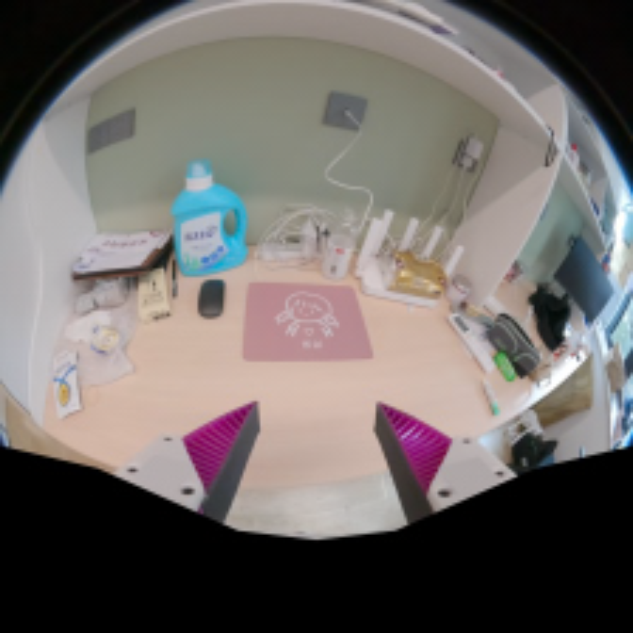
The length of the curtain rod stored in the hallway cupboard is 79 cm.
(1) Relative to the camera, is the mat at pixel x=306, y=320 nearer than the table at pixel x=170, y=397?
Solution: nope
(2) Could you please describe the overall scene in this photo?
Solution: The photo shows a light-coloured desk against a green wall, seen through a wide, rounded lens with two gripper fingers at the bottom. Various household items, cables and electronics are arranged along the back and sides of the desk. More shelves and belongings can be seen to the right.
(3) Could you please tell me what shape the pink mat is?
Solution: Roughly rectangular.
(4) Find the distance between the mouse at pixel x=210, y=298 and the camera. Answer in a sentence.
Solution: It's about 48.7 centimeters away.
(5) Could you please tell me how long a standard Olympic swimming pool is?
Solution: A standard Olympic swimming pool is 50 metres long.
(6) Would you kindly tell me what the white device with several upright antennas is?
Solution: A Wi-Fi router.
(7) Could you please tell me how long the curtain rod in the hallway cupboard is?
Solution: 79 cm.
